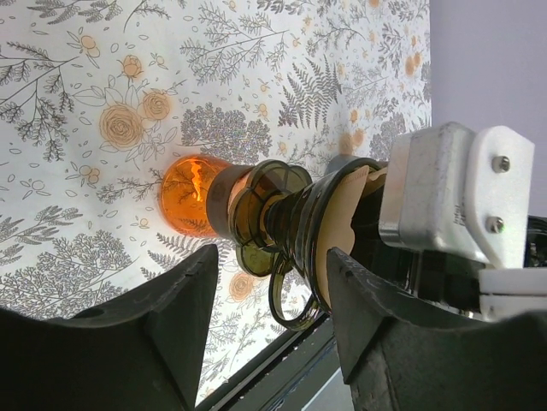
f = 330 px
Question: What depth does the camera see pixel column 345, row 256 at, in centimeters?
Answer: Approx. 12.5 centimeters.

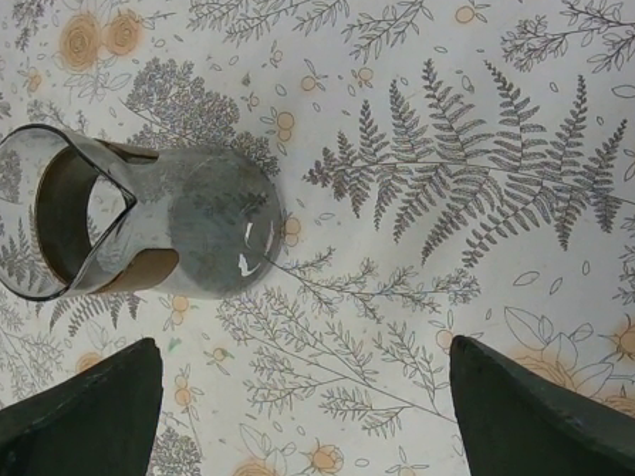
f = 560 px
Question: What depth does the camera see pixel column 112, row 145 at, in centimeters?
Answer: Approx. 24.7 centimeters.

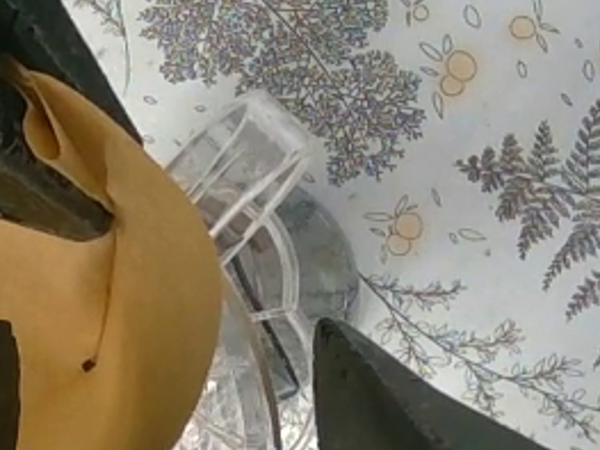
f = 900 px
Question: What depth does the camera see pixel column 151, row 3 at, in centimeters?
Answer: Approx. 35.4 centimeters.

